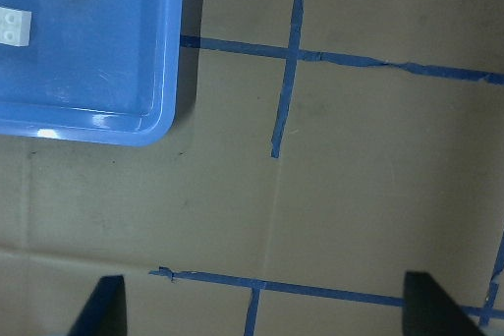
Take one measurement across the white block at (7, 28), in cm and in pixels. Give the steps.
Actual size ≈ 3.1 cm
Edge pixels: (5, 43), (10, 9)
Size in pixels = √((10 − 5)² + (43 − 9)²) = 34 px
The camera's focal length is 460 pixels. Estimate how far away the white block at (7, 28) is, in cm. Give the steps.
Distance from the camera = focal length × actual size ÷ size in pixels = 460 × 3.1 ÷ 34 = 41.9 cm
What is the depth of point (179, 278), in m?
0.477
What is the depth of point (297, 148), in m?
0.442
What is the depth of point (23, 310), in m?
0.495
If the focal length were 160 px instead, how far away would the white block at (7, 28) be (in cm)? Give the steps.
Distance from the camera = focal length × actual size ÷ size in pixels = 160 × 3.1 ÷ 34 = 14.6 cm
